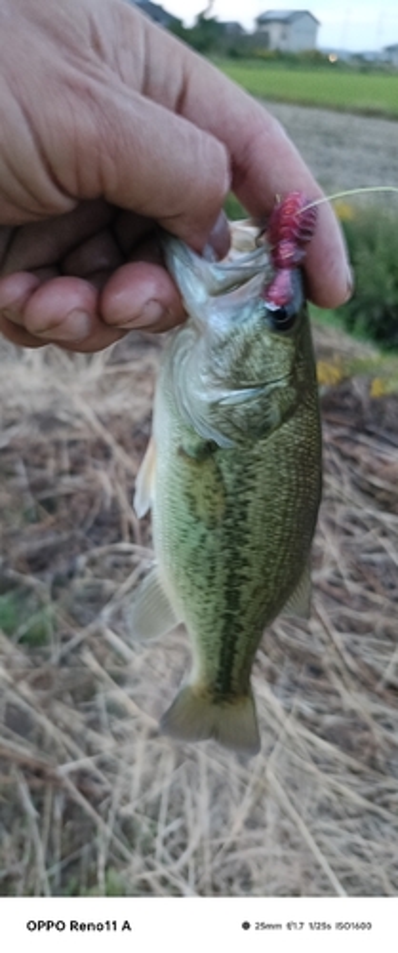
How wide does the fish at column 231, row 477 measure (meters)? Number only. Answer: 0.066
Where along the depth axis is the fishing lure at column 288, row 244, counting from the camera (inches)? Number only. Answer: 18.4
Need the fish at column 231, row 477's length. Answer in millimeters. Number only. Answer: 193
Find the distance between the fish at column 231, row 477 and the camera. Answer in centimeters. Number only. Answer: 51.9
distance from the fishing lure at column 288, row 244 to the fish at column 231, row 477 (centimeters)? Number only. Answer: 9.6
